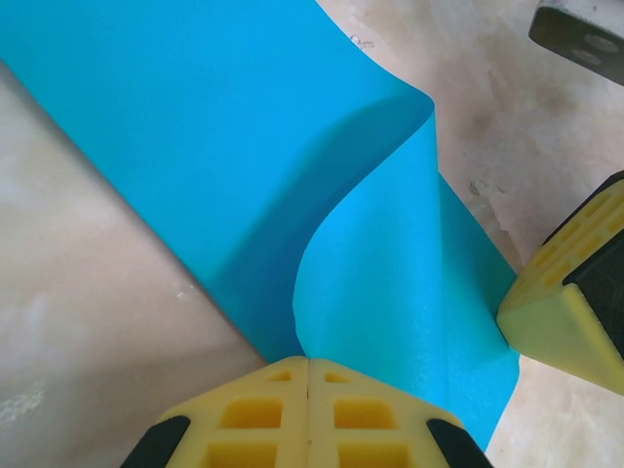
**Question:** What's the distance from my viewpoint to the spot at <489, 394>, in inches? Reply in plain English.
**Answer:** The depth of the spot at <489, 394> is 4.9 in.

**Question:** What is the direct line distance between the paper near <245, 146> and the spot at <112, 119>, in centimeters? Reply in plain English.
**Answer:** In the real scene, the paper near <245, 146> and the spot at <112, 119> are separated by 3.4 cm, point to point.

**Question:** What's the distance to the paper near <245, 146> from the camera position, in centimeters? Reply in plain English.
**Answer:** From the viewpoint of this photo, the paper near <245, 146> is 10.8 cm away.

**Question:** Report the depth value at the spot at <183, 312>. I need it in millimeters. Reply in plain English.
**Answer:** The z-distance from the camera to the spot at <183, 312> is 94 mm.

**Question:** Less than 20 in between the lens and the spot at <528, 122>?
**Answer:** yes

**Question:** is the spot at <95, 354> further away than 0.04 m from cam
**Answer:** yes

